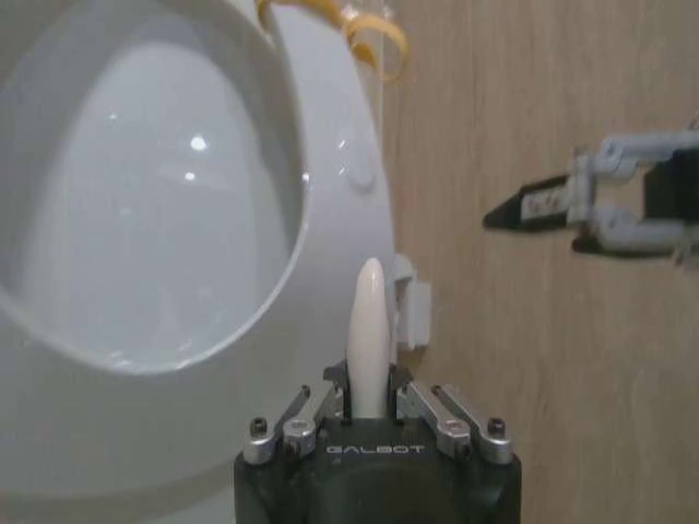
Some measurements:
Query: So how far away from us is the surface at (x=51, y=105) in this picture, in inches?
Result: around 10 in
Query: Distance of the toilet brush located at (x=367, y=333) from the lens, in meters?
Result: around 0.18 m
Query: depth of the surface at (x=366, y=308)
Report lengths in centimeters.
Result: around 18 cm
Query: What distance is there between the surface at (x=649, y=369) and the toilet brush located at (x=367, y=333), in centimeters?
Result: around 40 cm
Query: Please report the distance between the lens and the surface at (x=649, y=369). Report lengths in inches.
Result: around 15 in
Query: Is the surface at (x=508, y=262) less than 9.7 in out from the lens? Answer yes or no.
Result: no
